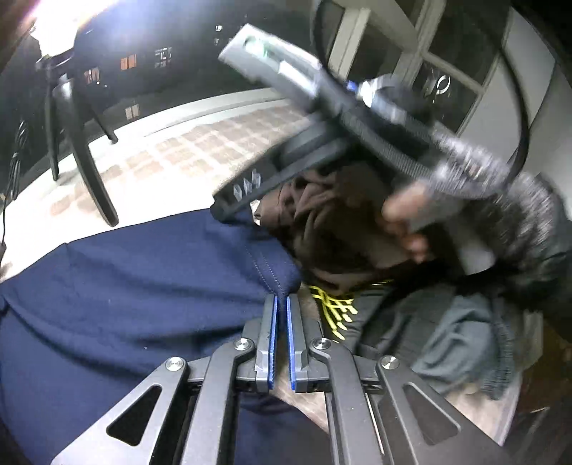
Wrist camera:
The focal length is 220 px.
From where this photo was taken, how far away is pixel (273, 218)? Tell me briefly.
Answer: Its depth is about 6.2 in.
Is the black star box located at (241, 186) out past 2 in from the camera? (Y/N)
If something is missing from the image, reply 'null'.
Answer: null
So how far away from us is the navy garment located at (125, 304) in this picture? Tell me briefly. If something is missing from the image, reply 'null'.
Answer: 4.4 in from the camera.
Does this frame include the dark grey garment? (Y/N)
Answer: Y
